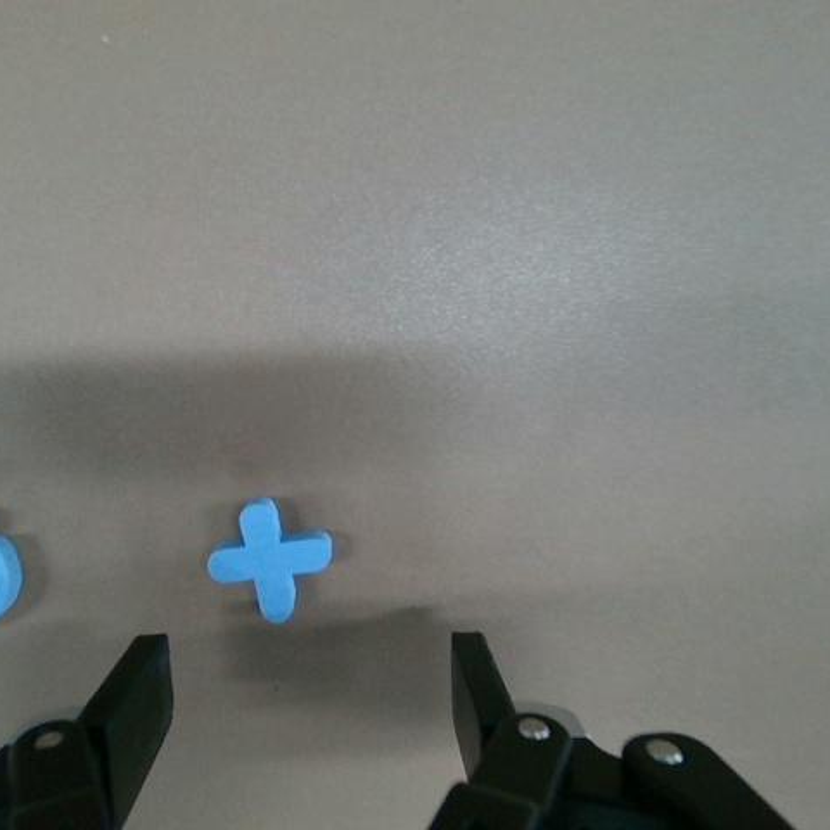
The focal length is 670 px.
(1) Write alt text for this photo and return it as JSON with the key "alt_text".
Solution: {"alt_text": "Black gripper fingers above a plain greyish surface with a blue plus-shaped piece and part of another blue piece at the left edge."}
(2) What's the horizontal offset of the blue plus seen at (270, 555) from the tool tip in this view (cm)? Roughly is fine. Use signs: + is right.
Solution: -1
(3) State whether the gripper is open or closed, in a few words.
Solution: The gripper is open.
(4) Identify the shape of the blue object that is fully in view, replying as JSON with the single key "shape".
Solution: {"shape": "plus"}
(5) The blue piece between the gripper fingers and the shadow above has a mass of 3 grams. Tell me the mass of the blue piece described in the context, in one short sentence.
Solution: Its mass is 3 grams.
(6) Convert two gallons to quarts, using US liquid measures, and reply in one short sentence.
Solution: Two US gallons equal eight quarts.
